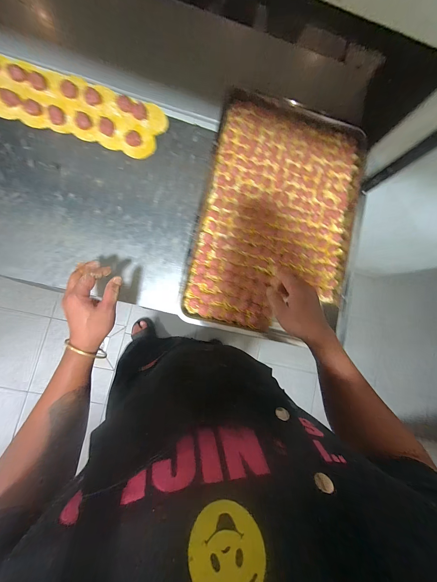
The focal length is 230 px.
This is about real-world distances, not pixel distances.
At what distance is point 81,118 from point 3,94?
16.9 cm

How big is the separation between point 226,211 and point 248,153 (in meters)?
0.159

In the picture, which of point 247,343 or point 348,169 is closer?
point 348,169

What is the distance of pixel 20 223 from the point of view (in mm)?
493

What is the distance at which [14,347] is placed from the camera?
1251mm

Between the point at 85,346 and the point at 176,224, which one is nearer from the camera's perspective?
the point at 85,346

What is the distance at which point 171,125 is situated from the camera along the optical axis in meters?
0.569

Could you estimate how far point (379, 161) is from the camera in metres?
0.555

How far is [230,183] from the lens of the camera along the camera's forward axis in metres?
0.546

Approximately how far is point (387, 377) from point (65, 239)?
6.801 feet

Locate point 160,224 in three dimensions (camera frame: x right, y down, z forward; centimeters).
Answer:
(-13.9, -16.0, 54.5)

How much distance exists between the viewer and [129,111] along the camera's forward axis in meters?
0.549

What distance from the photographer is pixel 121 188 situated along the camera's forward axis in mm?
536

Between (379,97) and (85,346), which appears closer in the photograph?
(85,346)

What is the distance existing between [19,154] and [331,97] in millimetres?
826

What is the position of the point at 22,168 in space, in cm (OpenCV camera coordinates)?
(-44.8, -28.1, 51.5)

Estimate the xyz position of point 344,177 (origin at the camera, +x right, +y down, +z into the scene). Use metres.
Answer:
(0.326, -0.293, 0.582)

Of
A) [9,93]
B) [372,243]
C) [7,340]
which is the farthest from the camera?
[372,243]

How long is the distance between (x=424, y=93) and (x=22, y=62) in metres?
0.871

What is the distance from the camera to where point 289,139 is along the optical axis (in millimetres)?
572

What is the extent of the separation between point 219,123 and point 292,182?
0.225 metres

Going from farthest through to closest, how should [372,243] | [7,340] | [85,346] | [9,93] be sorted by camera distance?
[372,243] > [7,340] > [9,93] > [85,346]

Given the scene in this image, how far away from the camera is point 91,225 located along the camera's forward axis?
0.522 meters
